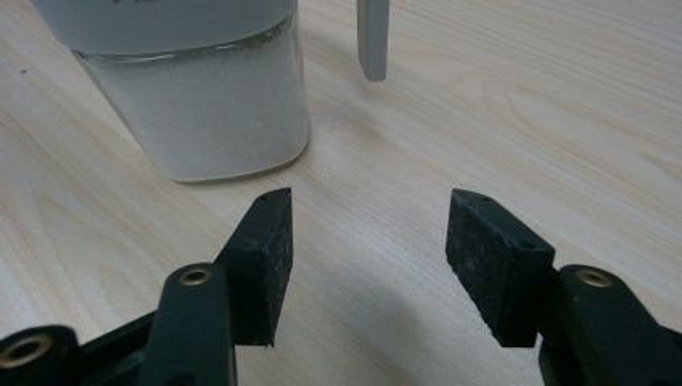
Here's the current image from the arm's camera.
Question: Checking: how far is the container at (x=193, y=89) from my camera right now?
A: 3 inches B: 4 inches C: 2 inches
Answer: B: 4 inches

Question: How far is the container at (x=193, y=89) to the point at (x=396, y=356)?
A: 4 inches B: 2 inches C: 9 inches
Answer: A: 4 inches

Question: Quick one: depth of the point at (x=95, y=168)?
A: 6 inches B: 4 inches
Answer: A: 6 inches

